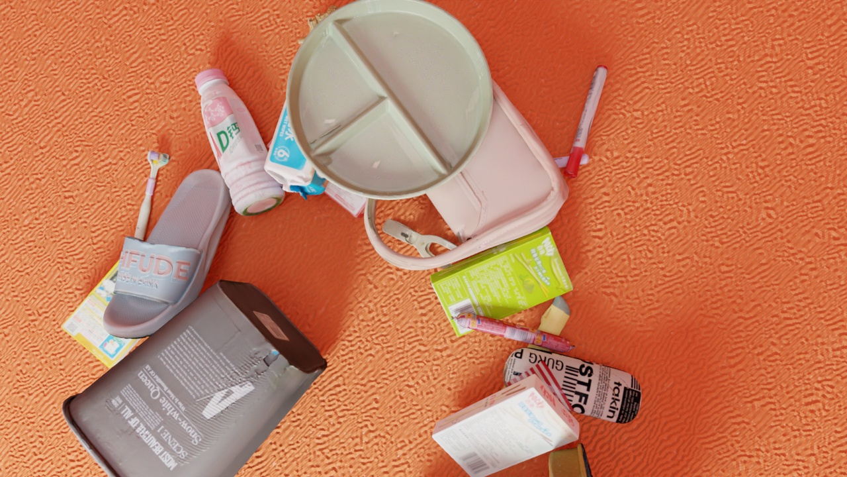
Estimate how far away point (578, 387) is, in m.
0.700
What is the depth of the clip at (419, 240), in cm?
78.0
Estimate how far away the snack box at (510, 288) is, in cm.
74.5
